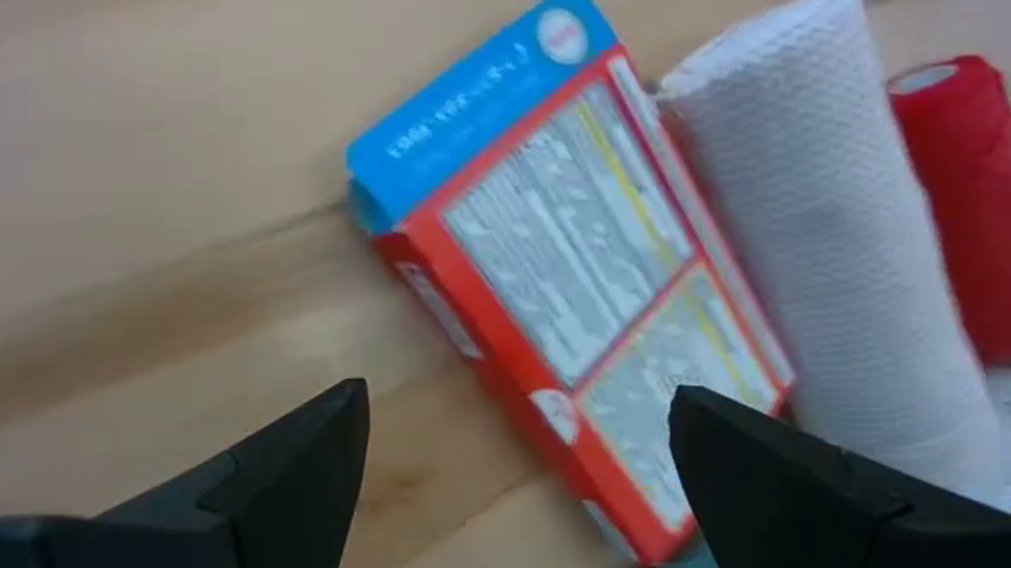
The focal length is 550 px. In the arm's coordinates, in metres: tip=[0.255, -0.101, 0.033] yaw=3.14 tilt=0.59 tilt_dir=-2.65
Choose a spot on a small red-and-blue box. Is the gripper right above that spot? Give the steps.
Small red-and-blue box: pixel (577, 319)
Where the gripper would land: (440, 373)
Offset right in the picture ≈ 0.026 m
Offset up in the picture ≈ 0.014 m
Picture right, in the arm's axes = (cos(yaw), sin(yaw)) = (cos(3.14), sin(3.14)) = (-1.000, 0.002)
Picture up, in the arm's axes = (-sin(yaw), cos(yaw)) = (-0.002, -1.000)
Move = offset right * picture right + offset up * picture up = 0.026 * (-1.000, 0.002) + 0.014 * (-0.002, -1.000) = (-0.026, -0.014) m
Goal = tip + move = (0.255, -0.101) + (-0.026, -0.014) = (0.229, -0.115) m
Length of the move = sqrt((-0.026)^2 + (-0.014)^2) = 0.030 m
Lined up (within 0.02 m)? 0.030 >= 0.02, so no
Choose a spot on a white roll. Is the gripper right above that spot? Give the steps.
White roll: pixel (822, 217)
Where the gripper would land: (440, 373)
Offset right in the picture ≈ 0.089 m
Offset up in the picture ≈ 0.039 m
Picture right, in the arm's axes = (cos(yaw), sin(yaw)) = (cos(3.14), sin(3.14)) = (-1.000, 0.002)
Picture up, in the arm's axes = (-sin(yaw), cos(yaw)) = (-0.002, -1.000)
Move = offset right * picture right + offset up * picture up = 0.089 * (-1.000, 0.002) + 0.039 * (-0.002, -1.000) = (-0.089, -0.039) m
Goal = tip + move = (0.255, -0.101) + (-0.089, -0.039) = (0.166, -0.140) m
Length of the move = sqrt((-0.089)^2 + (-0.039)^2) = 0.097 m
Lined up (within 0.02 m)? 0.097 >= 0.02, so no
